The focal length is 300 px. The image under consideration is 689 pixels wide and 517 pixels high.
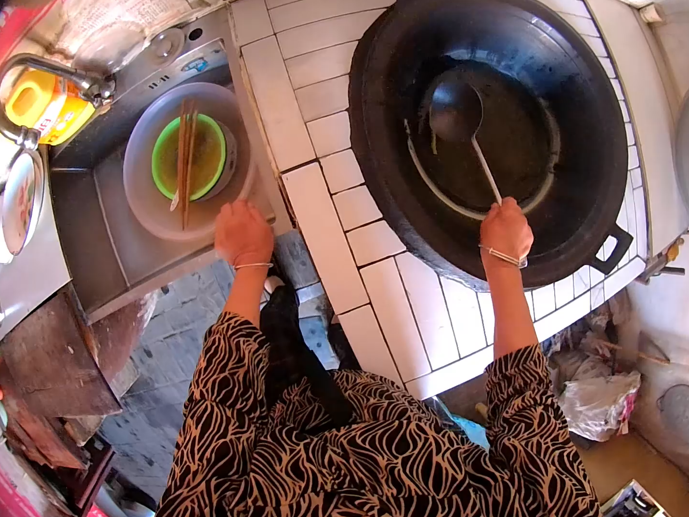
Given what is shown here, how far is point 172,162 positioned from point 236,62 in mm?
248

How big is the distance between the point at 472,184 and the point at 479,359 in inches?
14.84

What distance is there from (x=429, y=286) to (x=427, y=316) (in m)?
0.055

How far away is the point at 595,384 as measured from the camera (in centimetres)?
92.8

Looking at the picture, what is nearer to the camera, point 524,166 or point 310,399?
point 310,399

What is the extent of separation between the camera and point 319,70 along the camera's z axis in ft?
1.300

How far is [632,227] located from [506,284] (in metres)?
0.549

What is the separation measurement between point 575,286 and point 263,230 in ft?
2.084

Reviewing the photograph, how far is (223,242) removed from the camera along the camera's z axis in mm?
433

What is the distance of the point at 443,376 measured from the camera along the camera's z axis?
519 millimetres

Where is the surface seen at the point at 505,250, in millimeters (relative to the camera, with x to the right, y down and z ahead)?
(218, -12, 364)

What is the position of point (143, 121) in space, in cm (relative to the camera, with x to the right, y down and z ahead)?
(-42.4, -27.9, 46.1)

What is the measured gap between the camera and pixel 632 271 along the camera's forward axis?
1.693 feet

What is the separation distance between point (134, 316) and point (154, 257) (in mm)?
256

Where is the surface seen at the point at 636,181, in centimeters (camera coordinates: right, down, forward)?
(74.4, -21.3, 47.0)

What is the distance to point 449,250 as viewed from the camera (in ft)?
1.425

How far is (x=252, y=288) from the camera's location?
1.332ft

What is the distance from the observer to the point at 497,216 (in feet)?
1.247

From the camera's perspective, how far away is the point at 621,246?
41.2cm
